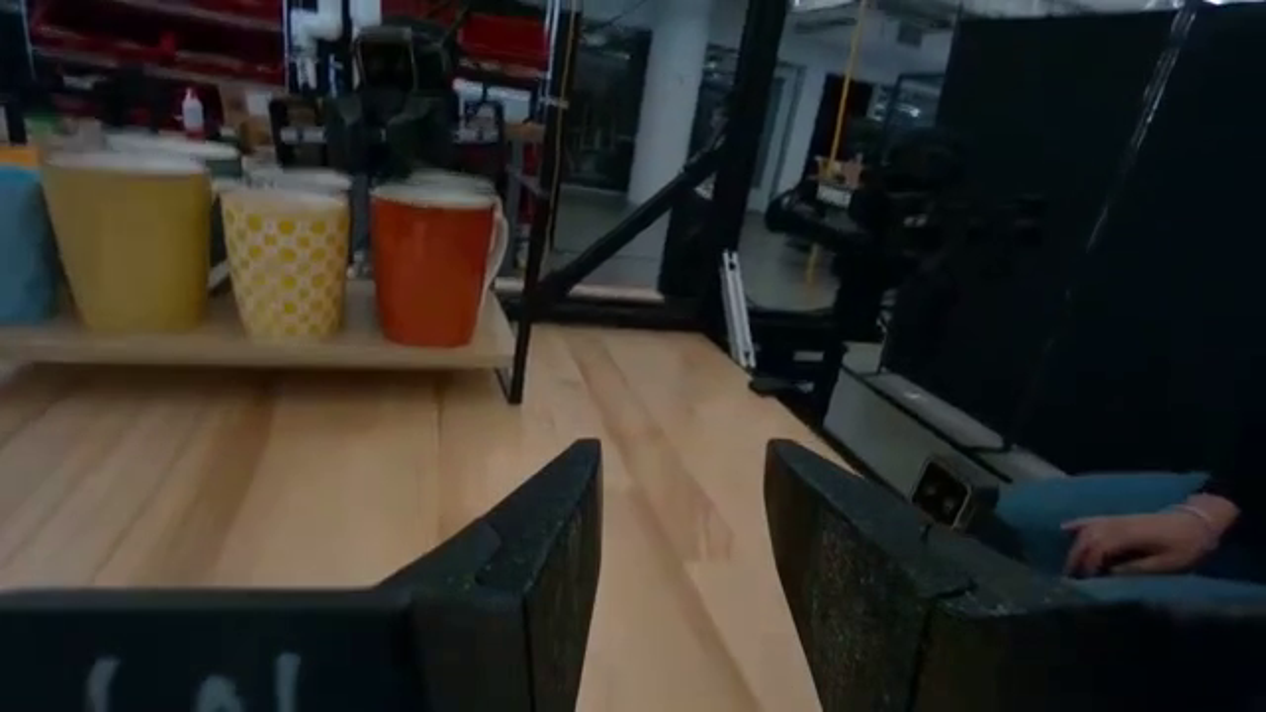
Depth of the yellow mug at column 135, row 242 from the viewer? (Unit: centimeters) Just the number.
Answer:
43.7
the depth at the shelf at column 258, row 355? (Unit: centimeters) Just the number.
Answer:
47.5
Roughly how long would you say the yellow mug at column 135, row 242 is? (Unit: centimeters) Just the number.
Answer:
12.5
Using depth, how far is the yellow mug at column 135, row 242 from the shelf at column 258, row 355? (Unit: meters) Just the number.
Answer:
0.107
